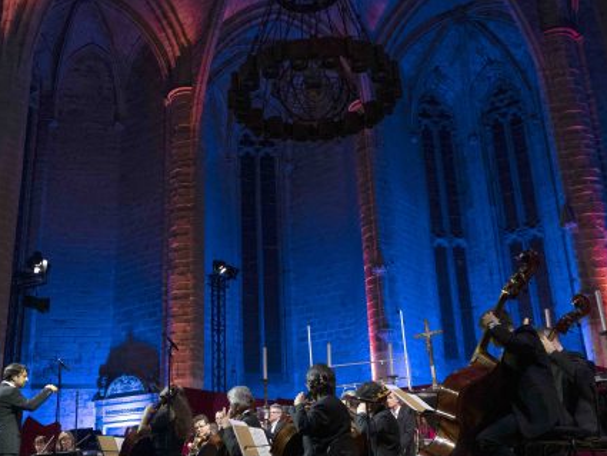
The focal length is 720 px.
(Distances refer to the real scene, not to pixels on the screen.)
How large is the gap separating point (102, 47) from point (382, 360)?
1091 centimetres

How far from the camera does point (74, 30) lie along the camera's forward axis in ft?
60.1

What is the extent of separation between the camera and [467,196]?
20.3 m

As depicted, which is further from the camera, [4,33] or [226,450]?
[4,33]

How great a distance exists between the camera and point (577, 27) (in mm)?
15620

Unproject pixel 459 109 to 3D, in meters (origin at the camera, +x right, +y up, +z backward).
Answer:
(4.45, 3.41, -21.19)

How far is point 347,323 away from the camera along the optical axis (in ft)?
60.4

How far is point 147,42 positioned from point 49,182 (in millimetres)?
4313

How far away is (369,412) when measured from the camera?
5293mm

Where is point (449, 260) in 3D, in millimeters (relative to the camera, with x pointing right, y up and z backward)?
(3857, -878, -19615)

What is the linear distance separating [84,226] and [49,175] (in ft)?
5.29

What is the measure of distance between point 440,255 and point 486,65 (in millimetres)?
5717

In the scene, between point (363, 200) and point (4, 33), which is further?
point (363, 200)

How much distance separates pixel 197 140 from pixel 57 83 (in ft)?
15.4

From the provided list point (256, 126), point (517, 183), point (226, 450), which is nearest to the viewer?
point (226, 450)

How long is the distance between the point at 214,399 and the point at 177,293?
2.73 m

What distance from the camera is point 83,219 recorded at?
17730 mm

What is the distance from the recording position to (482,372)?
4.48 metres

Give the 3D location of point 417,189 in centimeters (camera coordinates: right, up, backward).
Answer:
(303, 103, -1963)

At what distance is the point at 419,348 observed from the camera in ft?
56.5

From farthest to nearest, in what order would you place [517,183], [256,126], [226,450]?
[517,183]
[256,126]
[226,450]

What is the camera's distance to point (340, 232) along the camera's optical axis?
19.3 meters

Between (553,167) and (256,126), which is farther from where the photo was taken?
(553,167)
